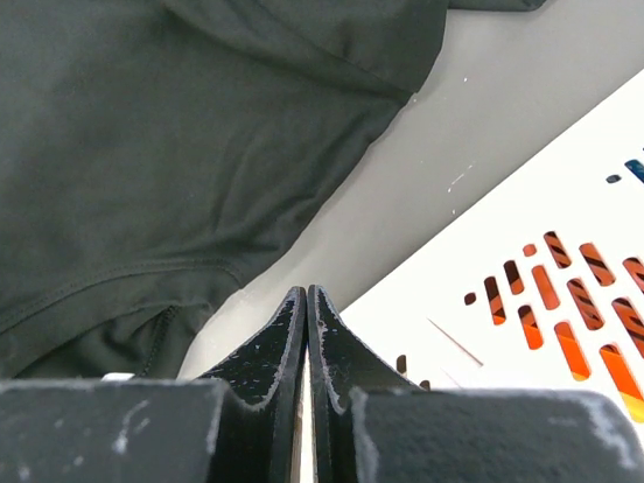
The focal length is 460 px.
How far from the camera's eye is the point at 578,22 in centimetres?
23.4

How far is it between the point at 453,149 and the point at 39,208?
0.646ft

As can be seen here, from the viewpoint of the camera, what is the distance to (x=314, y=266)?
235mm

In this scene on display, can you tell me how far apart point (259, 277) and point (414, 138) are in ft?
0.344

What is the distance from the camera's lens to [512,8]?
21.9 cm

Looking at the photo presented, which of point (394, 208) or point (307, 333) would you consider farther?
point (394, 208)

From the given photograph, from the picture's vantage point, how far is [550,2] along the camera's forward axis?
8.97 inches

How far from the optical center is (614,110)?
25.1cm

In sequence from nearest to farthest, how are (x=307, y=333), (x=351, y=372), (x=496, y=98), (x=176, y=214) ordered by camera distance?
(x=351, y=372) < (x=307, y=333) < (x=176, y=214) < (x=496, y=98)

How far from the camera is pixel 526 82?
0.776 feet

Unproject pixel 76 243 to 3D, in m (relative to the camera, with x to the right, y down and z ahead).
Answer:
(-0.109, 0.001, 0.200)

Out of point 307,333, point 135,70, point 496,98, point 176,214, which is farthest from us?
point 496,98

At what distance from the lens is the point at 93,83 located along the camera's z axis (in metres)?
0.184

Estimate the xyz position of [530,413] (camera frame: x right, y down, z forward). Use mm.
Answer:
(15, 12, 33)

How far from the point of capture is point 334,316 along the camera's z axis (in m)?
0.115

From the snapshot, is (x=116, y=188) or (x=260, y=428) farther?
(x=116, y=188)

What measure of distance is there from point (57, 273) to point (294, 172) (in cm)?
11.5

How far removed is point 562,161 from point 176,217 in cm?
20.6

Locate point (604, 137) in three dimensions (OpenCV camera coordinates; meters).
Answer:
(0.152, -0.056, 0.243)

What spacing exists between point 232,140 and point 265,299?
8.1 cm

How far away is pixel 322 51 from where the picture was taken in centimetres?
19.1

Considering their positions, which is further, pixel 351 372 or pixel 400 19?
pixel 400 19

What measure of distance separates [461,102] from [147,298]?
0.181m
